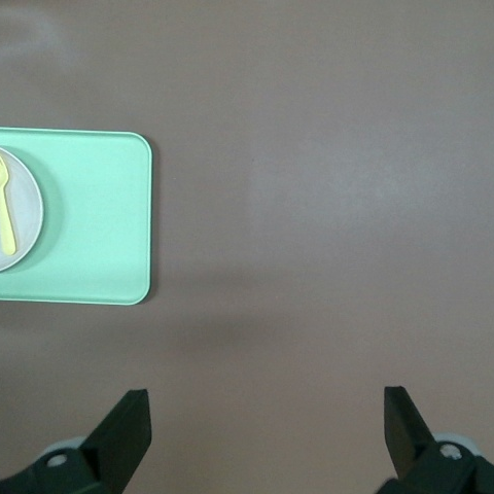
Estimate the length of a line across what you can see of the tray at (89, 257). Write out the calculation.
Real size ≈ 26.6 cm
Opposite edges: (53, 301), (58, 130)
Apparent size = √((58 − 53)² + (301 − 130)²) = 171 px
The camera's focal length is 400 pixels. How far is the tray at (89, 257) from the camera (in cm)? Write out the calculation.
Depth = focal length × real size / apparent size = 400 × 26.6 / 171 = 62.2 cm
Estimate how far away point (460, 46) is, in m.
0.60
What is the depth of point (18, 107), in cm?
60.6
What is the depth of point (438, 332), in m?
0.63
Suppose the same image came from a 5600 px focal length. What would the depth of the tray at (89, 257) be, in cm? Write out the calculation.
Depth = focal length × real size / apparent size = 5600 × 26.6 / 171 = 871.1 cm
